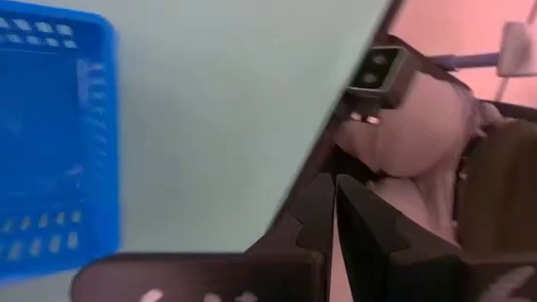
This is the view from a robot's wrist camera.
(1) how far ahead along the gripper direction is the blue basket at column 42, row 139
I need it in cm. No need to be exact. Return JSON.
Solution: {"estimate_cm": 7}
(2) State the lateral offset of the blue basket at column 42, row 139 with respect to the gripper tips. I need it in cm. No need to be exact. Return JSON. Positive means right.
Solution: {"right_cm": -16}
